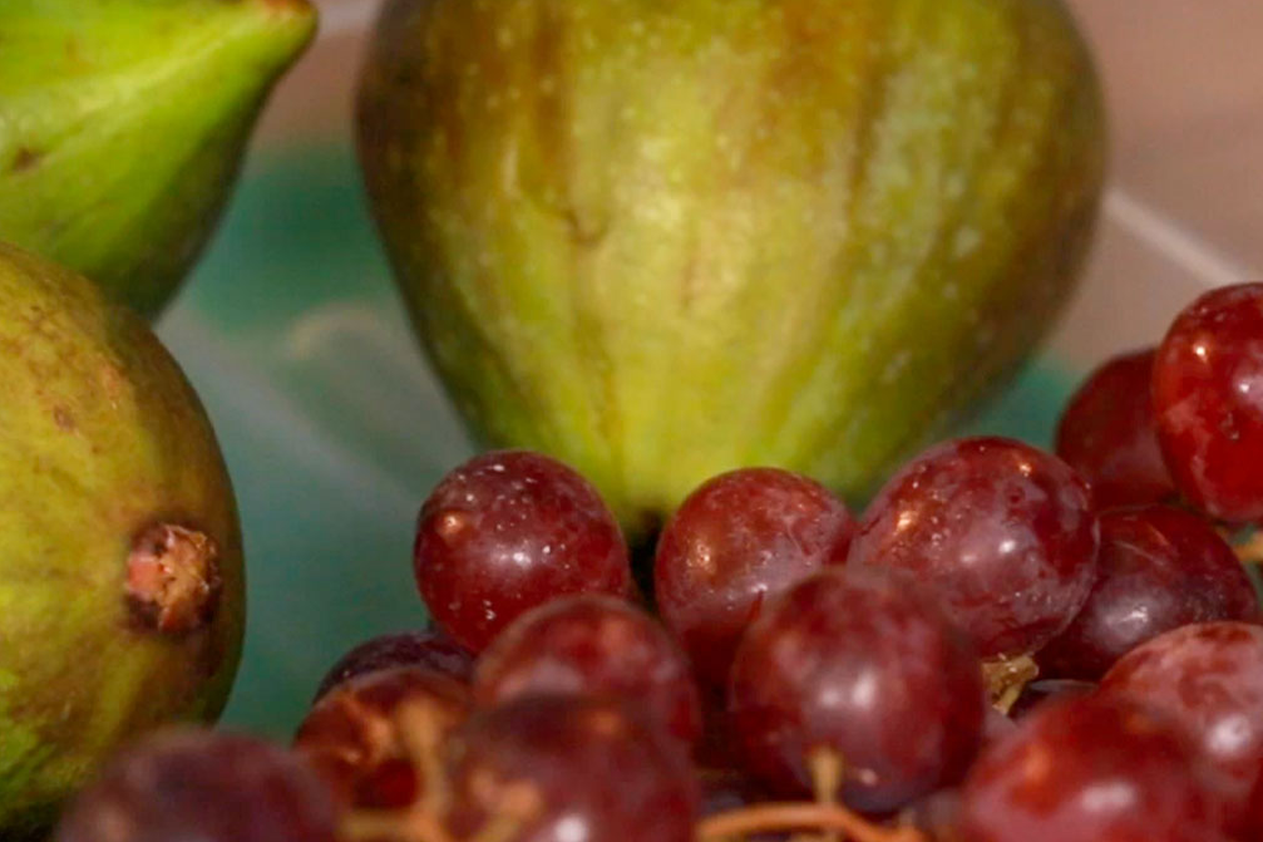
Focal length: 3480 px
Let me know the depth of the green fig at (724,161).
Approximately 27.8 cm.

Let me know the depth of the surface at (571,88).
Approximately 28.3 cm.

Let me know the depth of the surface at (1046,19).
Approximately 30.2 cm.

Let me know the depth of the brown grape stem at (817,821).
Approximately 19.6 cm.

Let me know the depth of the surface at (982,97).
Approximately 29.0 cm.

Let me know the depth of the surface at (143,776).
Approximately 18.2 cm.

